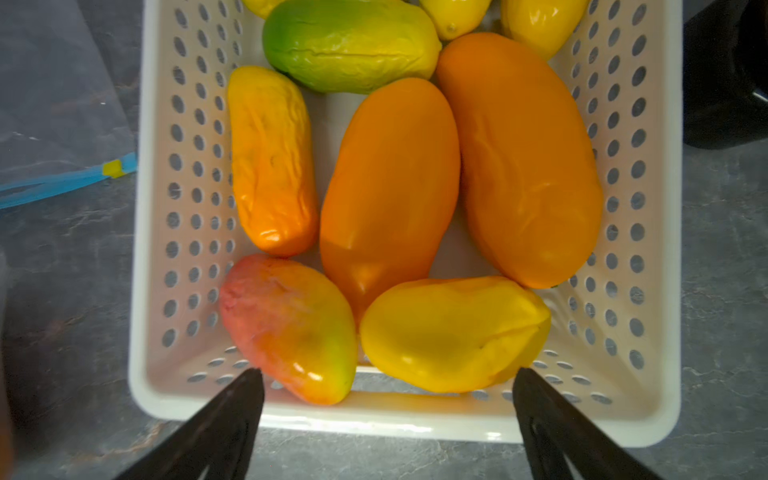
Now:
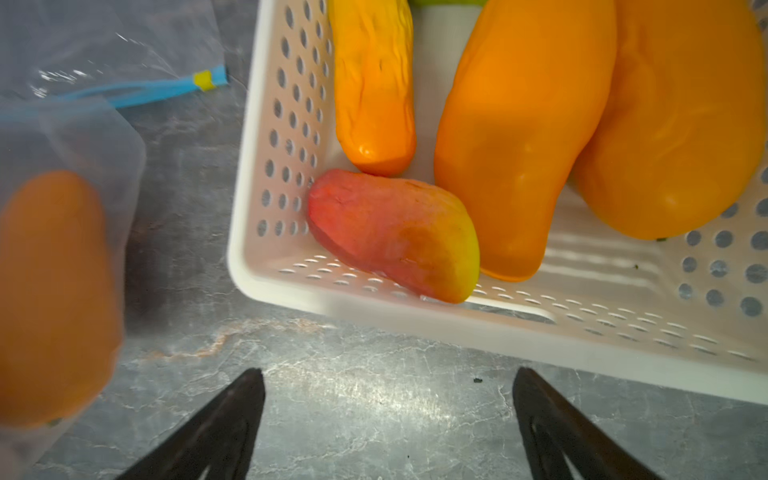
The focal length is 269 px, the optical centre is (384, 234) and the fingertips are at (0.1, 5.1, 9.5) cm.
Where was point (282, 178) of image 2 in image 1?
[189, 280]
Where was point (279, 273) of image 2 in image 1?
[187, 384]
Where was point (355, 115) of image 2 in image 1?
[251, 208]
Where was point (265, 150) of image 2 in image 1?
[162, 263]
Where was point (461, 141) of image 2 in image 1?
[341, 230]
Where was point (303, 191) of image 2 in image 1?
[219, 280]
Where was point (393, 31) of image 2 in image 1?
[283, 127]
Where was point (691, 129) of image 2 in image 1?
[537, 207]
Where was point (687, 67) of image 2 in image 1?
[525, 153]
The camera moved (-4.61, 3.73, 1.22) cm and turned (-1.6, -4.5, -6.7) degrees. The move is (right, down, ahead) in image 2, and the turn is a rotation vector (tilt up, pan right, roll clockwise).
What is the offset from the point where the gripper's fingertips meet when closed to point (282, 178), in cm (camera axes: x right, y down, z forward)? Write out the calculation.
In image 1: (189, 280)
Lens distortion: small, but non-square pixels can throw off triangulation
Estimated depth ≈ 16.0 cm
Right of the camera ≈ -6.1 cm
Down from the camera ≈ -3.1 cm
Offset = (right, down, depth) − fingertips = (-6.1, -3.1, 16.0) − (0.1, 5.1, 9.5) = (-6.2, -8.2, 6.5) cm
Between the fingers? no
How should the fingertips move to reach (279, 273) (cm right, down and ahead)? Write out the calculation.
In image 1: (187, 384)
Lens distortion: small
Corrected for the turn = (187, 384) rotated by (1.6, 4.5, 6.7) degrees = (206, 346)
Shift in x = 206 − 279 = -73 px
Pixels from centre = 206 − 384 = -178 px
Depth = (focal length × move right − pixels from centre × move ahead) / shift = (269 × (-4.61) − (-178) × 1.22) / (-73) = (-1240.09 − (-217.16)) / (-73) = -1022.93 / (-73) = 14.0 cm
Right of the camera = (x − centre x) × depth / focal length = (279 − 384) × 14.0 / 269 = -5.5 cm
Down from the camera = (y − centre y) × depth / focal length = (273 − 234) × 14.0 / 269 = 2.0 cm
Offset = (right, down, depth) − fingertips = (-5.5, 2.0, 14.0) − (0.1, 5.1, 9.5) = (-5.6, -3.1, 4.5) cm
Between the fingers? no
